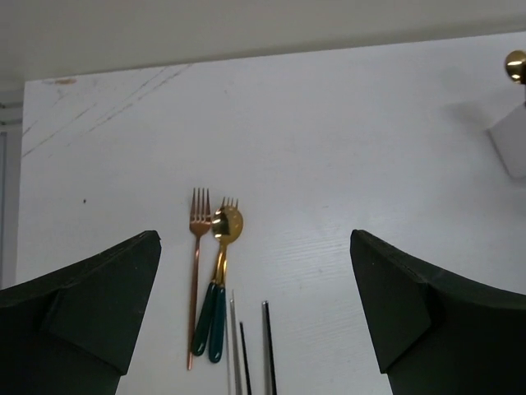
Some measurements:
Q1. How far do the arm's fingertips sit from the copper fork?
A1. Distance is 0.286 m.

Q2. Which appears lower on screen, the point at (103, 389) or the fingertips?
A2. The point at (103, 389) is lower in the image.

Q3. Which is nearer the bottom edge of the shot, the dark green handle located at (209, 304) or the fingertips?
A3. The dark green handle located at (209, 304) is closer to the bottom edge than the fingertips.

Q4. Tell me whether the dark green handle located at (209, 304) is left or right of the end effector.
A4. Left, no doubt.

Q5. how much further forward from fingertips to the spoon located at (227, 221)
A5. Close to 0.158 m.

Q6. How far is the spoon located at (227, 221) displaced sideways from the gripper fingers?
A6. Just about 0.042 m left.

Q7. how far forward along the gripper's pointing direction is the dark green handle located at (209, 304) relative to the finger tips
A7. 0.064 m.

